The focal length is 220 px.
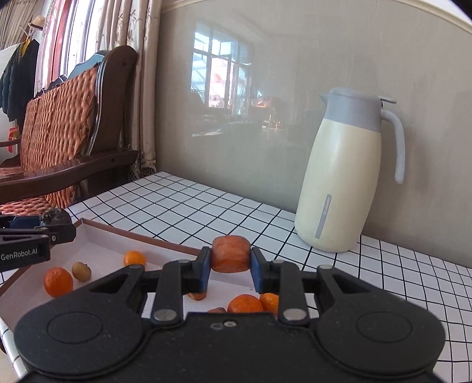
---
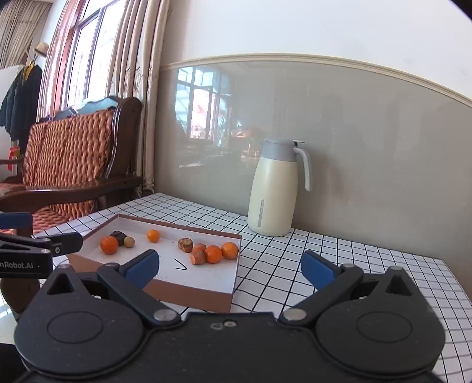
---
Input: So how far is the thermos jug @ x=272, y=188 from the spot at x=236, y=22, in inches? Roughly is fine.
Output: 26 in
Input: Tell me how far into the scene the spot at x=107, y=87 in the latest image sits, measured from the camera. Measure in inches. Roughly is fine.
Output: 34 in
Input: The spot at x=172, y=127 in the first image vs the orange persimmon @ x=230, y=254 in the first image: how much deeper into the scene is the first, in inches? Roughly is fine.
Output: 20 in
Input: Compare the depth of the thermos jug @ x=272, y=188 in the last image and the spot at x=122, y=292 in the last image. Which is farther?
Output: The thermos jug @ x=272, y=188 in the last image
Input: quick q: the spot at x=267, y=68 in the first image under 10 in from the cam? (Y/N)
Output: N
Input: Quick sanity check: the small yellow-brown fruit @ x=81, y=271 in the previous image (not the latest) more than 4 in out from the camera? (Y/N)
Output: Y
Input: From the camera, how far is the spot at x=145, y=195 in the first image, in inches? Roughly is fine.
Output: 19 in
